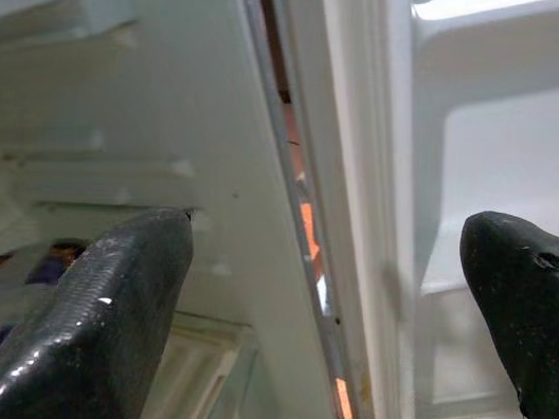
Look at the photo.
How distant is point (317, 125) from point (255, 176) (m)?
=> approximately 0.083 m
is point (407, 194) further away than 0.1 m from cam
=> yes
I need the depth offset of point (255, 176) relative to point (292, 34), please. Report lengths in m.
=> approximately 0.093 m
